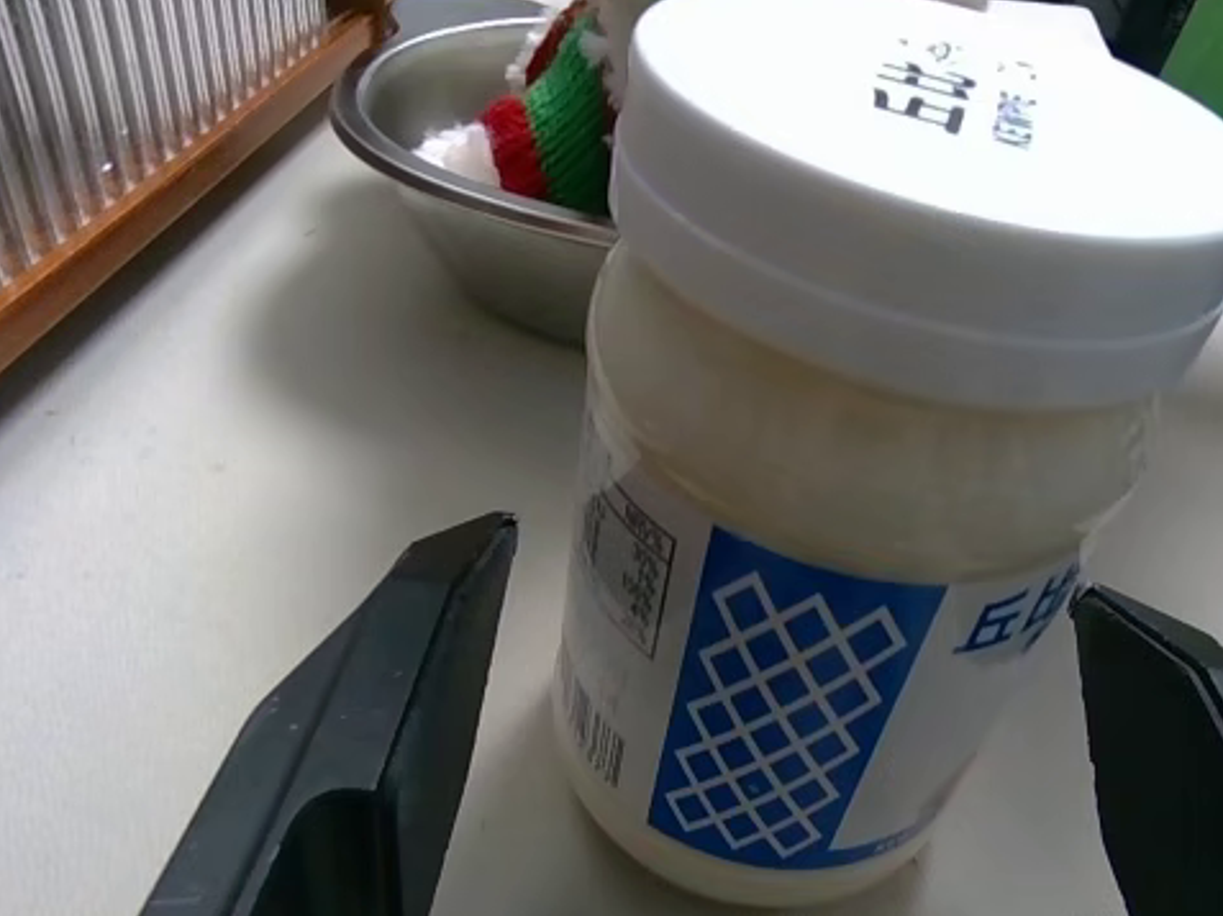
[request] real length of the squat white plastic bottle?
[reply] 10.3 centimeters end to end.
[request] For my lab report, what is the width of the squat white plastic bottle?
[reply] Just about 5.1 centimeters.
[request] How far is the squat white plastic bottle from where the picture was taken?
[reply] Depth: 7.0 centimeters.
